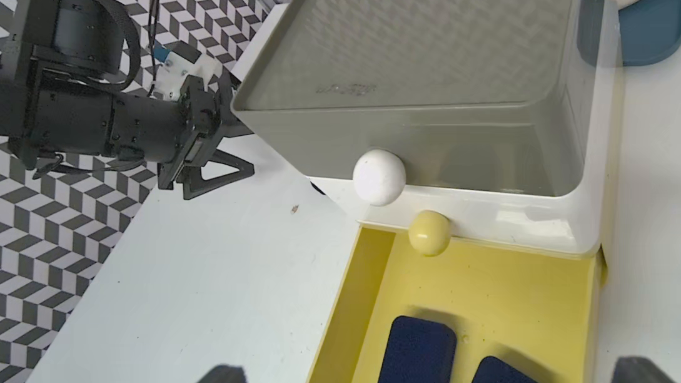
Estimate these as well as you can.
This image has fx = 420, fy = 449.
Q1. distance camera the pulled-out yellow plastic drawer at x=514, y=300
Answer in a sentence.
A1. The pulled-out yellow plastic drawer sits about 32.9 centimeters away.

Q2. Is the pulled-out yellow plastic drawer sitting left or right of the fingertips? Answer in a sentence.
A2. I'd say right.

